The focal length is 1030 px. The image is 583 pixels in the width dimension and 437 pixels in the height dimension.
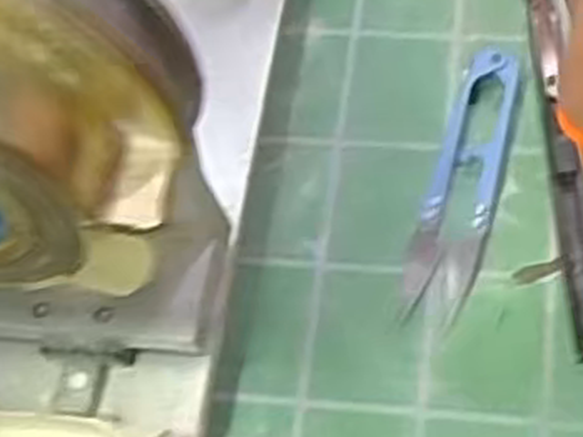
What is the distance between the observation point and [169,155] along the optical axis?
0.216 m

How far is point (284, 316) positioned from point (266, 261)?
21 millimetres

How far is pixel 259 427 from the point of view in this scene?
0.329 m

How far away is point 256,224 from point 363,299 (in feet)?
0.159

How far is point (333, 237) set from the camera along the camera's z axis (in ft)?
1.165

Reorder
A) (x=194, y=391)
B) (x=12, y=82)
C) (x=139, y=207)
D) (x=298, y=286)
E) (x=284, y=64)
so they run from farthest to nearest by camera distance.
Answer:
(x=284, y=64), (x=298, y=286), (x=194, y=391), (x=139, y=207), (x=12, y=82)

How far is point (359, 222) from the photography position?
1.169 ft

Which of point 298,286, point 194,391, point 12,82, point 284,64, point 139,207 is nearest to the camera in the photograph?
point 12,82

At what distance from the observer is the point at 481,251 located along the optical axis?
1.107 ft

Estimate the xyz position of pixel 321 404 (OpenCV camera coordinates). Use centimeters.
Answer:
(1.0, 5.9, 32.9)

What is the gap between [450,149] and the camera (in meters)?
0.358

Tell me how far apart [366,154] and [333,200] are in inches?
0.85

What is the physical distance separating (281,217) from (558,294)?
0.099 metres

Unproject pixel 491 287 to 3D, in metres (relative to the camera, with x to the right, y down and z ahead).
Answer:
(0.066, 0.023, 0.334)

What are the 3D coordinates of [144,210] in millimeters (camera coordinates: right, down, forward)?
(-29, -2, 209)

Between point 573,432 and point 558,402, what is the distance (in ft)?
0.033

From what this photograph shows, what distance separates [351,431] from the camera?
1.060ft

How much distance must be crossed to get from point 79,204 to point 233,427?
0.479 feet

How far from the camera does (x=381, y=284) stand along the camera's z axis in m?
0.343

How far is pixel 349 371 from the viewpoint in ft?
1.091

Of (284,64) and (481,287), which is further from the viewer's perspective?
(284,64)

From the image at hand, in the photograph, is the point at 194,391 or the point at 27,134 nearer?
the point at 27,134

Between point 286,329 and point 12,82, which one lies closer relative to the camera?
point 12,82
